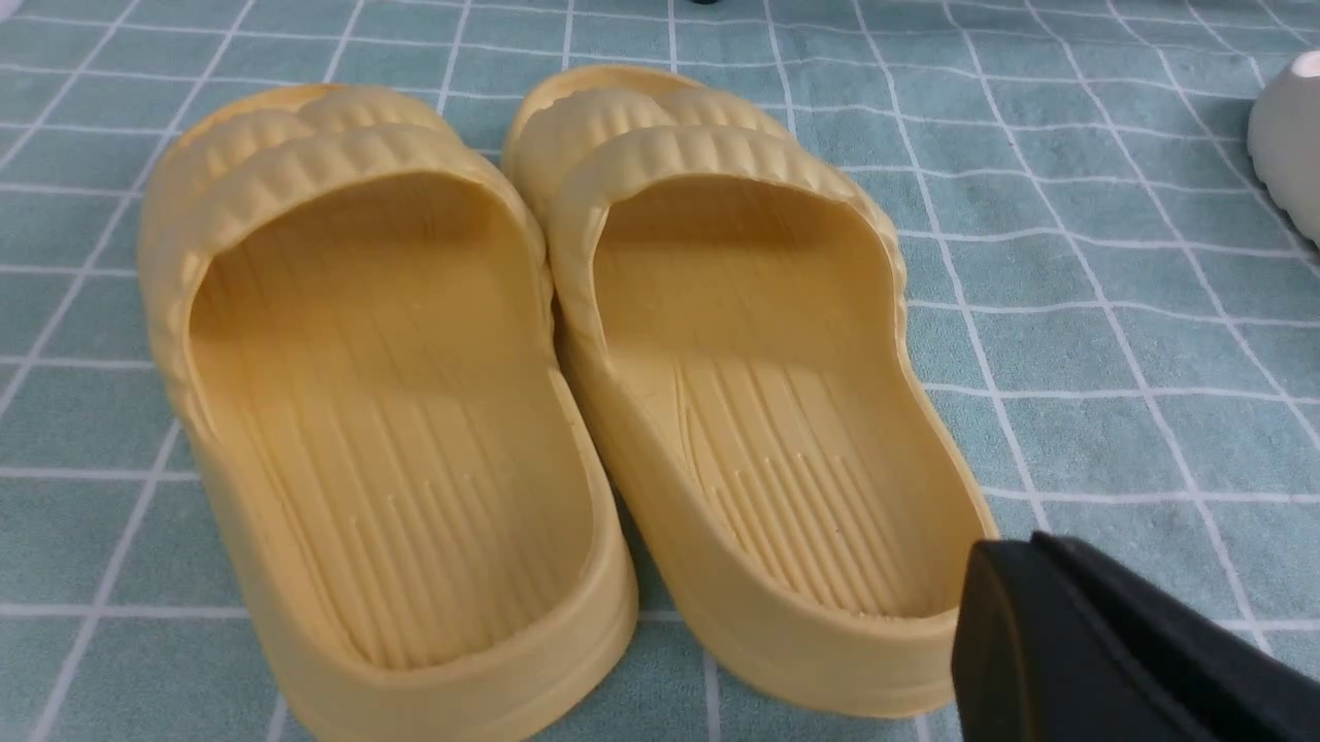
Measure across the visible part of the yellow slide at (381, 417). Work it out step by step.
True span ≈ 8.8 cm
Opposite edges: (200, 467), (558, 370)
Span in the image = √((558 - 200)² + (467 - 370)²) = 371 px
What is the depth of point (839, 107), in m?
0.402
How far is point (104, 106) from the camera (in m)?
0.359
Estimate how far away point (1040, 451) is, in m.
0.276
